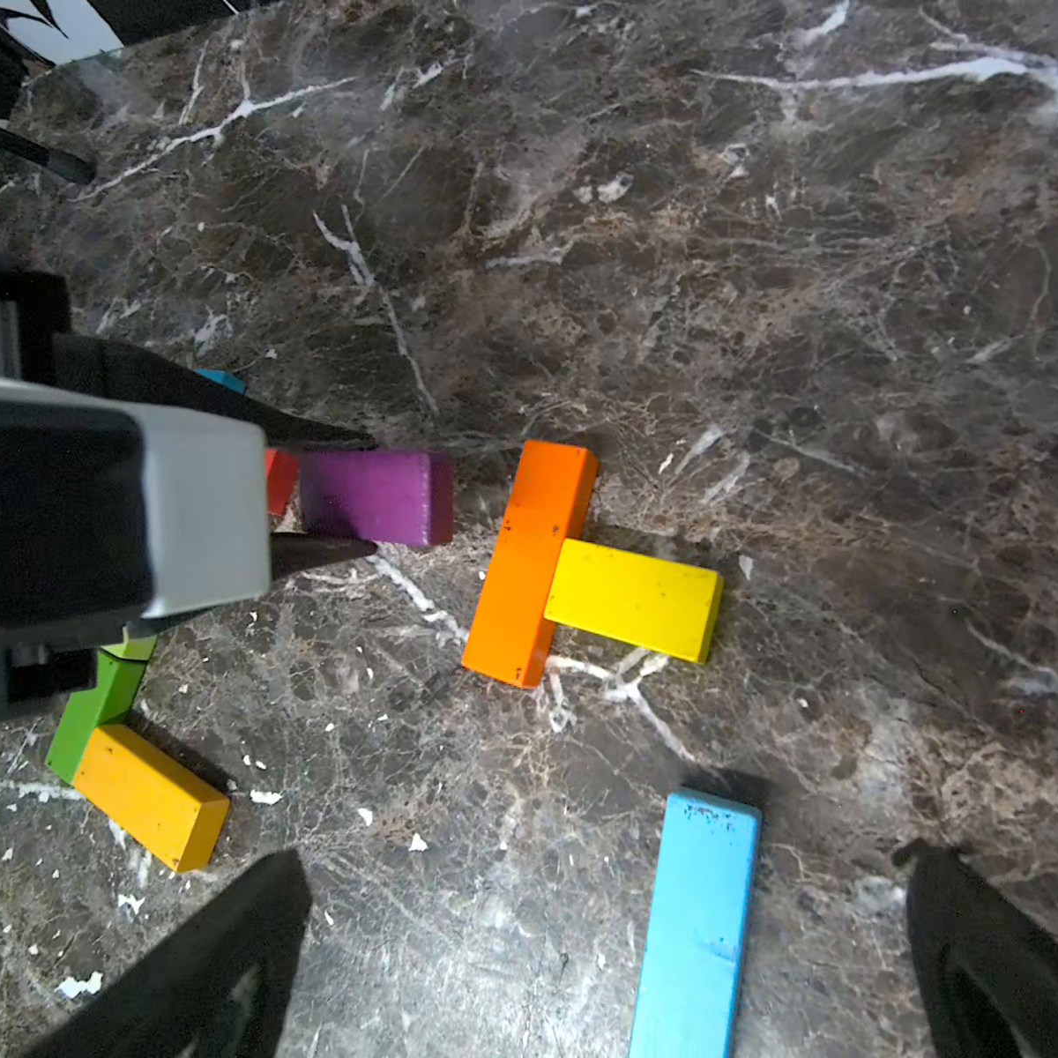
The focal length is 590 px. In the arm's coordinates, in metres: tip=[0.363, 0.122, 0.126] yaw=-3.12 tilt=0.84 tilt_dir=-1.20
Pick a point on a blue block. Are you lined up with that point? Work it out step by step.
Blue block: pixel (700, 915)
Going straight down, the gripper lands at: (712, 818)
Error right in the picture ≈ -0.006 m
Error up in the picture ≈ -0.025 m
Picture right, in the arm's axes = (cos(yaw), sin(yaw)) = (cos(-3.12), sin(-3.12)) = (-1.000, -0.022)
Picture up, in the arm's axes = (-sin(yaw), cos(yaw)) = (0.022, -1.000)
Move = error right · picture right + error up · picture up = -0.006 · (-1.000, -0.022) + (-0.025) · (0.022, -1.000) = (0.005, 0.025) m
Goal = tip + move = (0.363, 0.122) + (0.005, 0.025) = (0.368, 0.147) m
Distance to move = √(0.005² + 0.025²) = 0.025 m
Lined up (within 0.02 m)? 0.025 ≥ 0.02, so no
